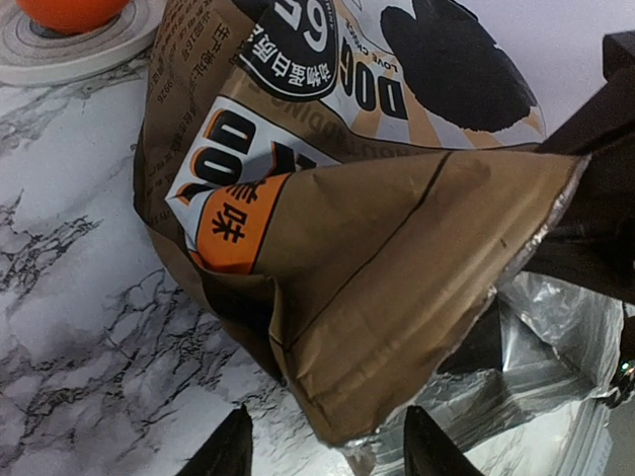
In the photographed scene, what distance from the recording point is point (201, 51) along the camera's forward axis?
118 millimetres

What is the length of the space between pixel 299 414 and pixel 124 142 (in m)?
0.194

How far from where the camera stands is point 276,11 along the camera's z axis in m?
0.096

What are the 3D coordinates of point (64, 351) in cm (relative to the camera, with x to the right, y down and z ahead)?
(-12.7, 5.6, 13.2)

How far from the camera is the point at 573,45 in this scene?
1.255ft

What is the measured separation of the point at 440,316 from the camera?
0.205ft

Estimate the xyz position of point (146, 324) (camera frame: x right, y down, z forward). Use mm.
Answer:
(-87, 44, 156)

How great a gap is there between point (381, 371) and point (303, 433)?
0.128 metres

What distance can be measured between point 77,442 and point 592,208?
0.217 metres

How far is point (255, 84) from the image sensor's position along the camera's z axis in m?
0.101

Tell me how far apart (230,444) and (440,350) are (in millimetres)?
55

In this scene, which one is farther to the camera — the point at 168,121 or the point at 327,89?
the point at 168,121

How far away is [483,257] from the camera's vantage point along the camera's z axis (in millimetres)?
61

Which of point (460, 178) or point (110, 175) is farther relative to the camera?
point (110, 175)

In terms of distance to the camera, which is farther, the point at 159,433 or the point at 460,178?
the point at 159,433

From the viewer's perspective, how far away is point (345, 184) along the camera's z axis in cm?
8.0

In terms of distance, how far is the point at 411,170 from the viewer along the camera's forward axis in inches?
2.89
